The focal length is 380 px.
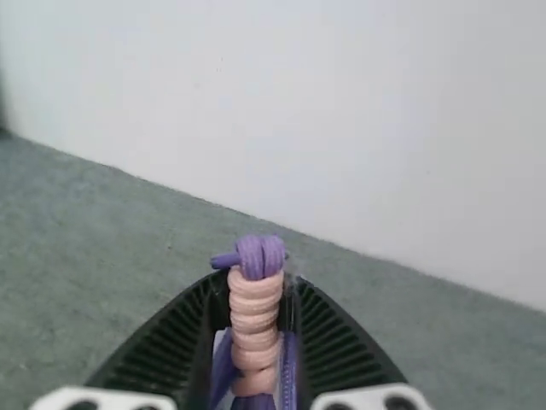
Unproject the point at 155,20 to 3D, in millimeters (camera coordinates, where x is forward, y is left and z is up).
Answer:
(426, 139, 203)

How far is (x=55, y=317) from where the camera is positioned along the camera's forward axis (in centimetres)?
34.2

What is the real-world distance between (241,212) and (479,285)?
0.317m

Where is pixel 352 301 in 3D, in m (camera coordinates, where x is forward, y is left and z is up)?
(0.426, -0.079, -0.106)

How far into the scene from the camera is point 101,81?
1.589 feet

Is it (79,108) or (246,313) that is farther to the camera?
(79,108)

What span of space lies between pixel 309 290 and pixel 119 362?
2.10 inches

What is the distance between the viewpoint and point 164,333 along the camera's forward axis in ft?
0.297

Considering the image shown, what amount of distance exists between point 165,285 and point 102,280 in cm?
6.0

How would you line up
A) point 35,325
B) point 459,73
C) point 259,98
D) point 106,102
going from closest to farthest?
point 35,325
point 459,73
point 259,98
point 106,102

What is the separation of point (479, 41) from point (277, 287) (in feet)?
1.194

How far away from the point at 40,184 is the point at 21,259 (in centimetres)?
12.0

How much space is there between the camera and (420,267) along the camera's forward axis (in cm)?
49.3

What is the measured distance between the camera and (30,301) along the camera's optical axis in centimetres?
34.8

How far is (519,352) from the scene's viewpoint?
1.372ft

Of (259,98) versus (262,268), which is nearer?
(262,268)

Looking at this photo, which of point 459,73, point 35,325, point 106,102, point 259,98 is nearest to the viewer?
point 35,325

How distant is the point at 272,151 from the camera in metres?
0.481

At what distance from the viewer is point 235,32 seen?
41.2 centimetres

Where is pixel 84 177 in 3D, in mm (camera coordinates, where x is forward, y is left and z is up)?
(489, 249, 36)

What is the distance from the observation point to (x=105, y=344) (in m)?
0.332

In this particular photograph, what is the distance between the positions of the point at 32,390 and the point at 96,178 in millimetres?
269

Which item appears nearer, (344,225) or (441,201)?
(441,201)
